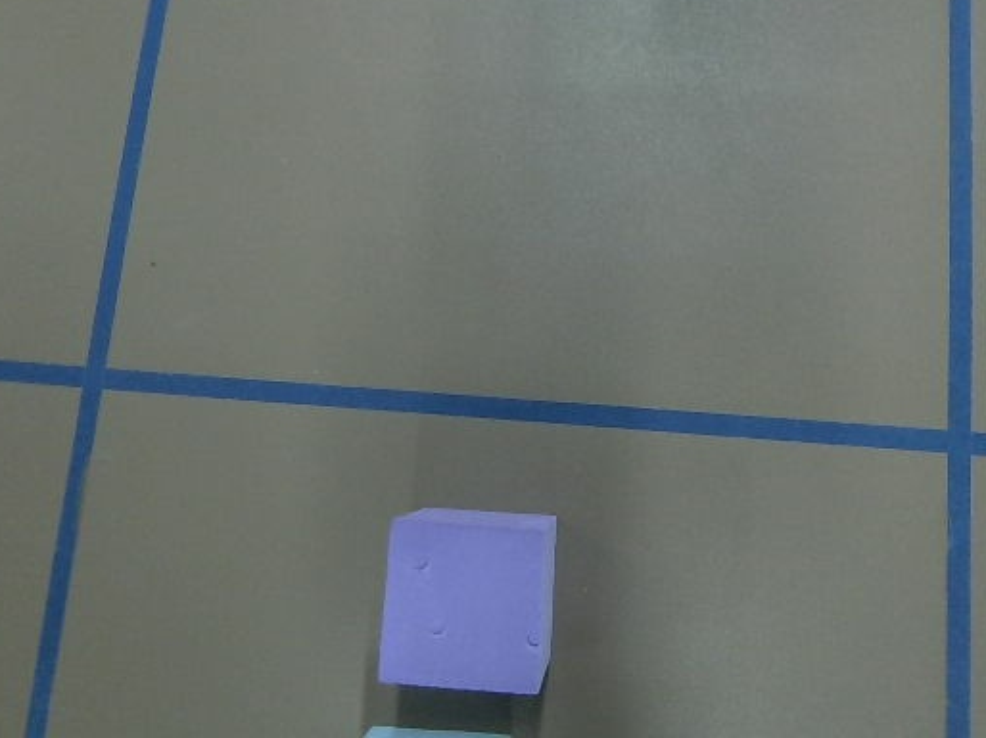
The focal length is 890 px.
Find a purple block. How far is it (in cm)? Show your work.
Position in the image: (469, 574)
Edge pixels: (385, 595), (550, 605)
Size in pixels = sqrt((550 - 385)^2 + (605 - 595)^2) = 165 px
Actual size ≈ 6.3 cm
Depth = focal length * actual size / size in pixels = 890 * 6.3 / 165 = 34.0 cm
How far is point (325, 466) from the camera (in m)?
0.410
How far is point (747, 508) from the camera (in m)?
0.394
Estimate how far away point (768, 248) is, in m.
0.413
